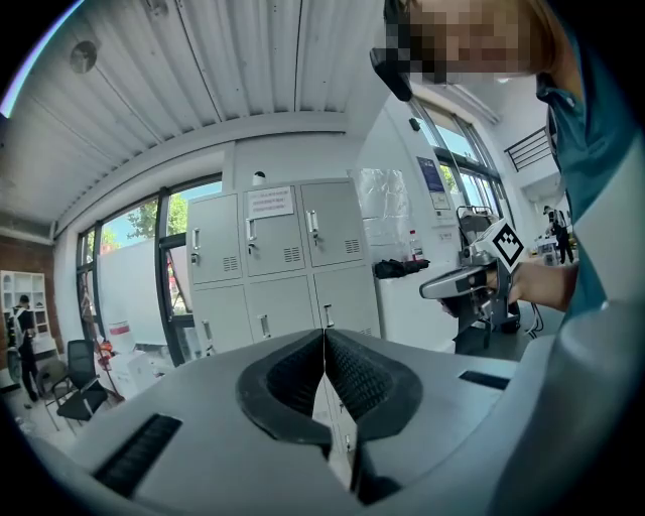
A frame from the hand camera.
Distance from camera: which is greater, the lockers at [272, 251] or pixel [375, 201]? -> pixel [375, 201]
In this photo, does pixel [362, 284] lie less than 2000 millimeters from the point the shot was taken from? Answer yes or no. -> yes
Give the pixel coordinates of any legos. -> not visible
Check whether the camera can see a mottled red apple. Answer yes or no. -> no
